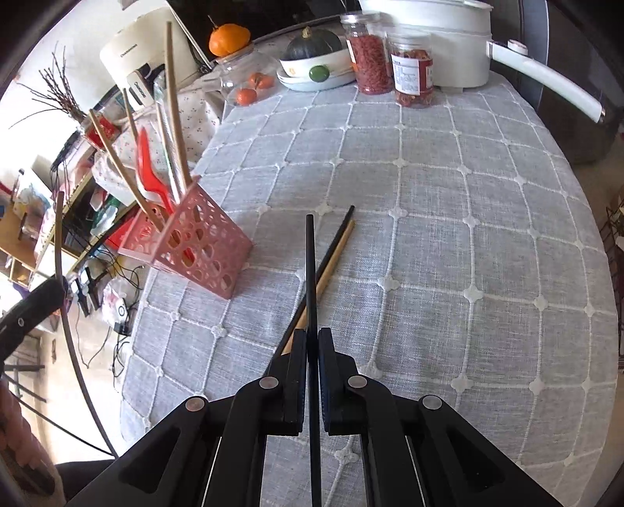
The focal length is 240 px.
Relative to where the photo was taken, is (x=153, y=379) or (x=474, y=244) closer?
(x=474, y=244)

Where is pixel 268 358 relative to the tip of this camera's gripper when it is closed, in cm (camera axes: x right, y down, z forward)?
(-3.9, 3.4, 6.1)

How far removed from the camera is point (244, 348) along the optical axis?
200 mm

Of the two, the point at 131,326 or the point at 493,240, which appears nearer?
the point at 493,240

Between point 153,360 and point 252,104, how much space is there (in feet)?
1.551

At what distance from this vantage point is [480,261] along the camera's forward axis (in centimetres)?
16.6

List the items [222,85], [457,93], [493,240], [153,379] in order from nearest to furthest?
1. [493,240]
2. [153,379]
3. [457,93]
4. [222,85]

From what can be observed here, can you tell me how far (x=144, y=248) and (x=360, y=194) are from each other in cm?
21.8

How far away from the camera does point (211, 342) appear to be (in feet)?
0.694

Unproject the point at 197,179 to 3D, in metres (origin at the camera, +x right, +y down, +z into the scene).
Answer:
(-0.089, -0.072, 0.158)

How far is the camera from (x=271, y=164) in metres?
0.283

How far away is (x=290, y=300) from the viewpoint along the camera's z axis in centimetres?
20.5

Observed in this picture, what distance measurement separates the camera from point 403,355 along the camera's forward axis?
0.160 metres

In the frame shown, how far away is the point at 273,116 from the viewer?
336 mm

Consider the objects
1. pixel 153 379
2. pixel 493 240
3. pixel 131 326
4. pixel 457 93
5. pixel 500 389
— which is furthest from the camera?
pixel 131 326

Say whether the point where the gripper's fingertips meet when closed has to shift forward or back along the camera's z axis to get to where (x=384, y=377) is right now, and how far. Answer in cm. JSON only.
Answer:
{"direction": "forward", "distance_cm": 2.8}

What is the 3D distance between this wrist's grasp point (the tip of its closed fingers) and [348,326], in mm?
59

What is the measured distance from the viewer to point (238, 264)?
8.94 inches

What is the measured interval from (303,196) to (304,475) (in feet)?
0.861

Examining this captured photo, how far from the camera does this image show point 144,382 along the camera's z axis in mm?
215

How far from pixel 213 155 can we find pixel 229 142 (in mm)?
35

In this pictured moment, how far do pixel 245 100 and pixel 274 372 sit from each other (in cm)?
49.7

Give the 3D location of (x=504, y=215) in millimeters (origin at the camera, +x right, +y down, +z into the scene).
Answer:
(182, -56, 171)

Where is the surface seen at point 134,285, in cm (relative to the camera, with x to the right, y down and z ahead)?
(-71.6, 4.3, 76.5)

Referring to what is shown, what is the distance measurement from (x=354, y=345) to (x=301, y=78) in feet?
1.327

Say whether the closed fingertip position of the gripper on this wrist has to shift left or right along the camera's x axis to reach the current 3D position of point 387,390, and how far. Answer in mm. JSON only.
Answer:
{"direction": "right", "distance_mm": 24}
